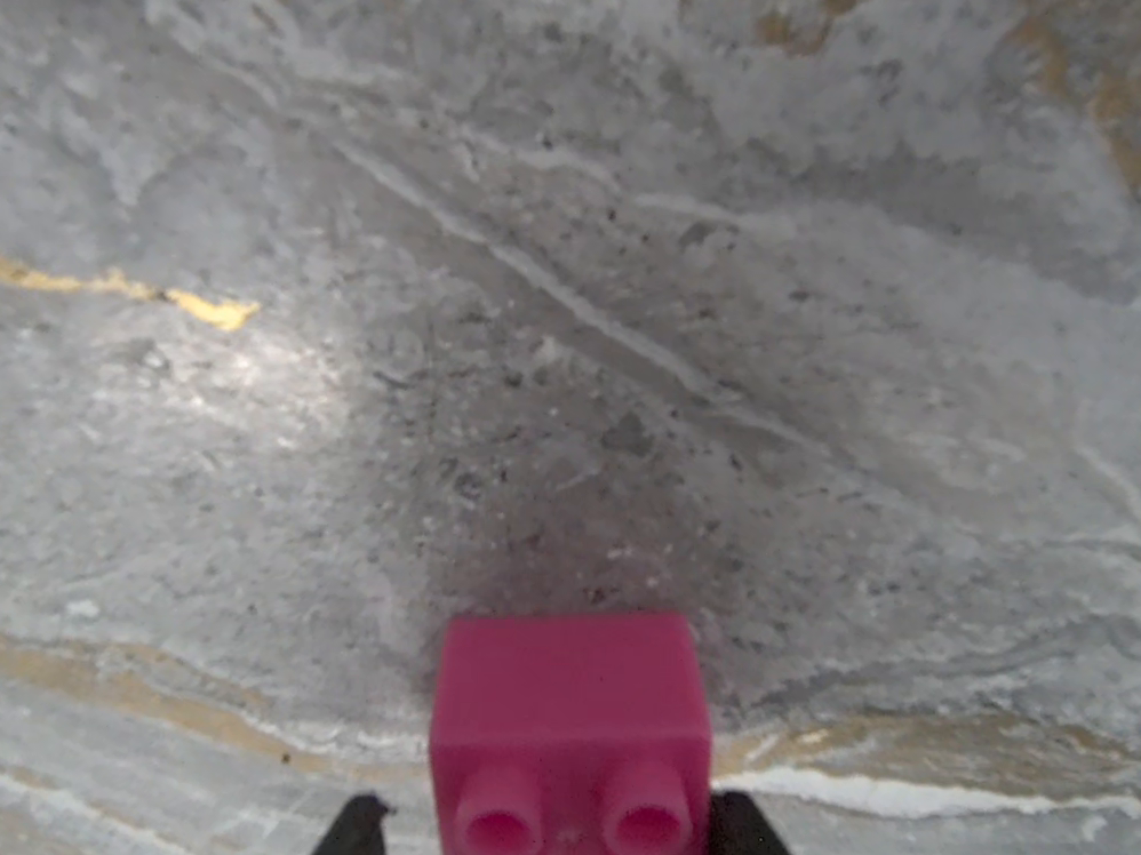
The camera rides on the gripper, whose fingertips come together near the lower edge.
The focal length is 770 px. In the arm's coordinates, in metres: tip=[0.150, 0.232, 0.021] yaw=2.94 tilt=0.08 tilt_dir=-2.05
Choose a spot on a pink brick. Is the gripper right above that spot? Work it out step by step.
Pink brick: at (566, 695)
Spot straight below the gripper: (559, 842)
Offset right in the image: about 0.001 m
Offset up in the image: about 0.021 m
Image right, in the arm's axes = (cos(yaw), sin(yaw)) = (cos(2.94), sin(2.94)) = (-0.980, 0.200)
Image up, in the arm's axes = (-sin(yaw), cos(yaw)) = (-0.200, -0.980)
Move = offset right * image right + offset up * image up = 0.001 * (-0.980, 0.200) + 0.021 * (-0.200, -0.980) = (-0.005, -0.020) m
Target = tip + move = (0.150, 0.232) + (-0.005, -0.020) = (0.145, 0.212) m
Length of the move = sqrt((-0.005)^2 + (-0.020)^2) = 0.021 m
Lined up (within 0.02 m)? 0.021 >= 0.02, so no
